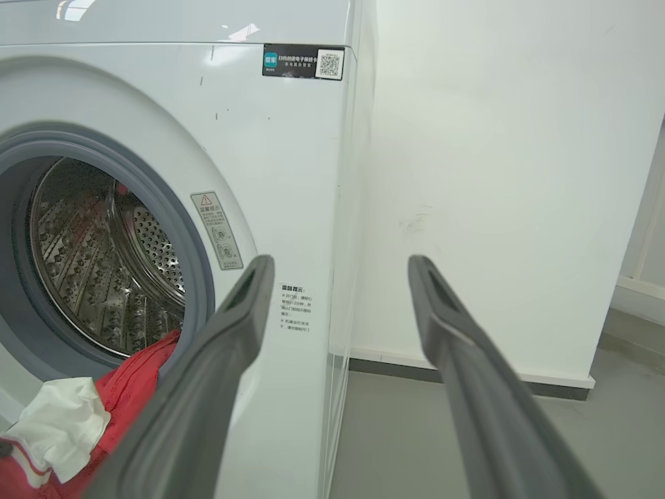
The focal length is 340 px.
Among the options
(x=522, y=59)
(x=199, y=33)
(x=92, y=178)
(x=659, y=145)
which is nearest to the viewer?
(x=199, y=33)

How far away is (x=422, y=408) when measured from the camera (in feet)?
2.982

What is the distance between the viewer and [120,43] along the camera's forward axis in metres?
0.296

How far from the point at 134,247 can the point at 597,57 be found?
3.855 ft

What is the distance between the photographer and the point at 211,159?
1.010 feet

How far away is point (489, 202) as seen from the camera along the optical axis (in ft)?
2.891

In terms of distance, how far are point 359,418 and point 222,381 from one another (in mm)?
894

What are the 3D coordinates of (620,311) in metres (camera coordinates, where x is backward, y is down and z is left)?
(-1.375, 0.258, -1.196)

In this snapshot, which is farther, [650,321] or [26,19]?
[650,321]

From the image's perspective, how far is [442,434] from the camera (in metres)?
0.827

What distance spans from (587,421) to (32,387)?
1.209 meters

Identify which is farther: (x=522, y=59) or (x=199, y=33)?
(x=522, y=59)

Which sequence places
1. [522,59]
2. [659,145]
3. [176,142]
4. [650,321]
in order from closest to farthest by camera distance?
1. [176,142]
2. [522,59]
3. [659,145]
4. [650,321]

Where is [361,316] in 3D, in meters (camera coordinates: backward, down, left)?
(-1.021, 0.199, -0.087)

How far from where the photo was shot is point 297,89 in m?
0.281

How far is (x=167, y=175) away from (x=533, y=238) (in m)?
0.882

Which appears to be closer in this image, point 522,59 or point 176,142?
point 176,142

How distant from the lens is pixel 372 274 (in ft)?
3.232

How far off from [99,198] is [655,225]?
1.783 m

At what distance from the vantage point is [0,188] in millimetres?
398

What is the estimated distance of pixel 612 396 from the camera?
0.978 metres

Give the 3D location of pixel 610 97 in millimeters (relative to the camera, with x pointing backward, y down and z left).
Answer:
(-772, -359, -656)

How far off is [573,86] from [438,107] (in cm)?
31.4
